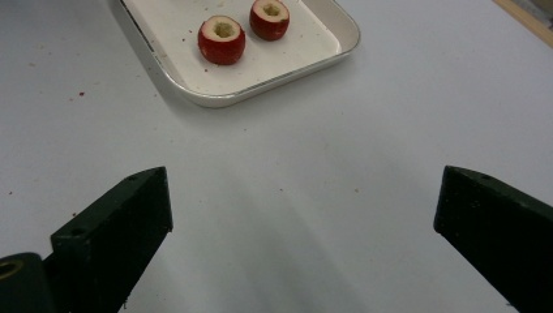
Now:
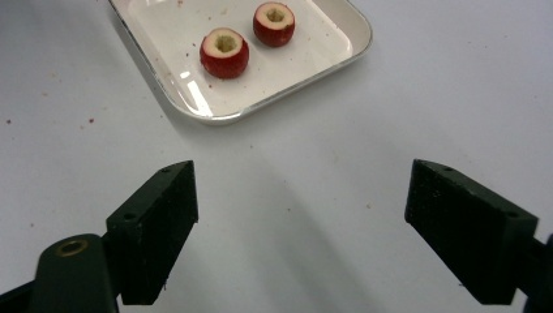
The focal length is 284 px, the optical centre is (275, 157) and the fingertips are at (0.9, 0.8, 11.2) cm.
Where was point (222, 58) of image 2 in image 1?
[220, 42]
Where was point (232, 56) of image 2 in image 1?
[230, 41]
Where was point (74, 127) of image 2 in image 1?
[63, 98]
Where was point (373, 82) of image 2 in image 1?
[360, 80]
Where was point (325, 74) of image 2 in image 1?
[316, 67]
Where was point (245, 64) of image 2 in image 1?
[241, 52]
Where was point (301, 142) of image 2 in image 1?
[293, 129]
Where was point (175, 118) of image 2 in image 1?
[169, 97]
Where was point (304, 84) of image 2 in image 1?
[296, 73]
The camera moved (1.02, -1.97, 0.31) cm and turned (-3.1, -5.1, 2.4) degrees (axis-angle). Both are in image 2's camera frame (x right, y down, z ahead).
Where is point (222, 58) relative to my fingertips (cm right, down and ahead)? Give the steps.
Same point in image 1: (220, 42)
Lens distortion: small
Without the rotation = (220, 42) rotated by (3.1, 5.1, -2.4) degrees = (240, 27)
Disparity in y = 27 − 58 = -31 px
Pixels from centre = 27 − 157 = -130 px
Depth = (focal length × move down − pixels from centre × move ahead) ÷ disparity = (284 × (-1.97) − (-130) × 0.31) ÷ (-31) = (-559.48 − (-40.3)) ÷ (-31) = -519.18 ÷ (-31) = 16.7 cm
Right of the camera = (x − centre x) × depth ÷ focal length = (222 − 275) × 16.7 ÷ 284 = -3.1 cm
Down from the camera = (y − centre y) × depth ÷ focal length = (58 − 157) × 16.7 ÷ 284 = -5.8 cm
From the fingertips = (right, down, depth) − fingertips = (-3.1, -5.8, 16.7) − (0.9, 0.8, 11.2) = (-4.0, -6.6, 5.5) cm
Between the fingers? no
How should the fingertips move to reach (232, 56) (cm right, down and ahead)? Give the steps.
Same point in image 1: (230, 41)
Lens distortion: small
Without the rotation = (230, 41) rotated by (3.1, 5.1, -2.4) degrees = (250, 26)
Disparity in y = 26 − 56 = -30 px
Pixels from centre = 26 − 157 = -131 px
Depth = (focal length × move down − pixels from centre × move ahead) ÷ disparity = (284 × (-1.97) − (-131) × 0.31) ÷ (-30) = (-559.48 − (-40.61)) ÷ (-30) = -518.87 ÷ (-30) = 17.3 cm
Right of the camera = (x − centre x) × depth ÷ focal length = (232 − 275) × 17.3 ÷ 284 = -2.6 cm
Down from the camera = (y − centre y) × depth ÷ focal length = (56 − 157) × 17.3 ÷ 284 = -6.2 cm
From the fingertips = (right, down, depth) − fingertips = (-2.6, -6.2, 17.3) − (0.9, 0.8, 11.2) = (-3.5, -7.0, 6.1) cm
Between the fingers? no
